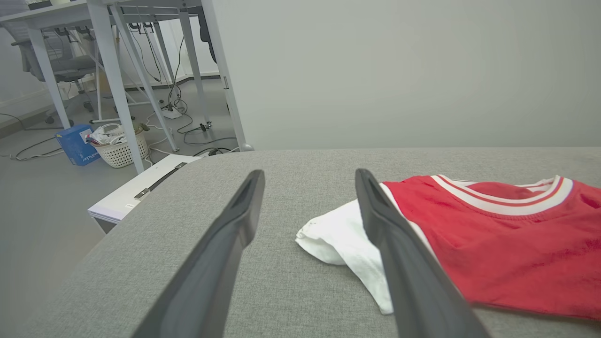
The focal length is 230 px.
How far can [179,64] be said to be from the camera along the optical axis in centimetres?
263.1

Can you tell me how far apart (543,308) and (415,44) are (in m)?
0.510

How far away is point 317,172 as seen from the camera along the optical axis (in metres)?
0.353

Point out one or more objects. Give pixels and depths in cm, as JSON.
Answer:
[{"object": "garment", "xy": [507, 244], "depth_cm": 19.0}]

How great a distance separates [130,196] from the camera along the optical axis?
67.3cm

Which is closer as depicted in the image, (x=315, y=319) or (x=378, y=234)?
(x=378, y=234)

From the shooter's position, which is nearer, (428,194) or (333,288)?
(333,288)

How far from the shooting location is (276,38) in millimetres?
549

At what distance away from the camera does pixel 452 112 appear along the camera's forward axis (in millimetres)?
565

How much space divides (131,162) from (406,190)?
1.379 metres

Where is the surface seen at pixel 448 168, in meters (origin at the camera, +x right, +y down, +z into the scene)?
(0.216, 0.011, 0.332)

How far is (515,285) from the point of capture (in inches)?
6.74

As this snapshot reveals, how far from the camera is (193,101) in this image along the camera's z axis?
214.7cm

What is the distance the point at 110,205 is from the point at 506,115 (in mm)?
1084

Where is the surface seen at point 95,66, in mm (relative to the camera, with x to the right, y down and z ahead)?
(-1669, -774, 1792)

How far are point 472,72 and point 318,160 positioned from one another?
0.429 metres

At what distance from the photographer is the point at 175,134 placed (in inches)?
59.96
